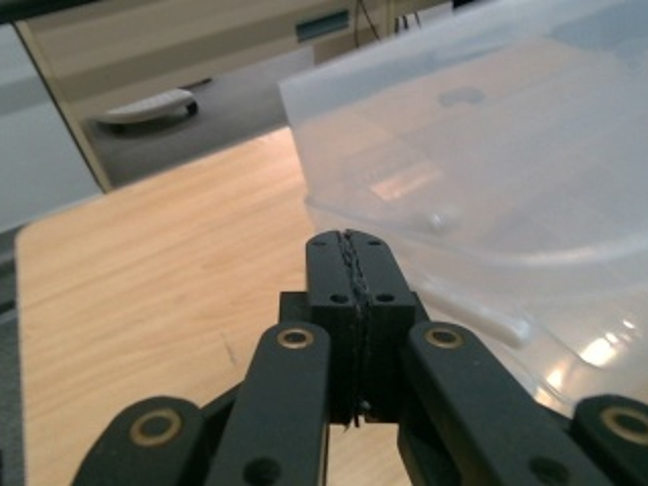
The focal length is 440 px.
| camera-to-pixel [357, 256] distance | 10.2 centimeters |
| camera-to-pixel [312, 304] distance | 8.1 centimeters |
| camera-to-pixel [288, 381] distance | 6.4 centimeters |
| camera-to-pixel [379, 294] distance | 8.4 centimeters |
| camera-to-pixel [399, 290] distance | 8.6 centimeters |
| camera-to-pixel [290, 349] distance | 7.1 centimeters |
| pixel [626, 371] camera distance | 26.2 centimeters |
